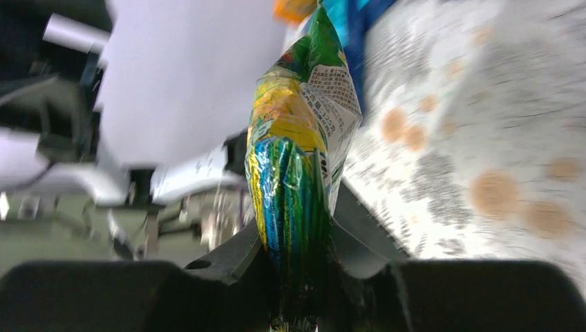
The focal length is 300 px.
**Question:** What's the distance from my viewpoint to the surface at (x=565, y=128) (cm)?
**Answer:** 20.6 centimetres

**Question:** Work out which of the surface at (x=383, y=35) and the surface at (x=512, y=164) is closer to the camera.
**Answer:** The surface at (x=512, y=164)

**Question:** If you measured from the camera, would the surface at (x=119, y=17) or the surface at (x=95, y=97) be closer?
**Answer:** The surface at (x=95, y=97)

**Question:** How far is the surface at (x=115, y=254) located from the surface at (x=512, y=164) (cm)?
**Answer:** 84.6 centimetres

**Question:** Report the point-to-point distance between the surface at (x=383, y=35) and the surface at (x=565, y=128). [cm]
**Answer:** 24.2 centimetres

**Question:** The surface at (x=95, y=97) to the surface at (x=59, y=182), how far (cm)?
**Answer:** 62.1 centimetres

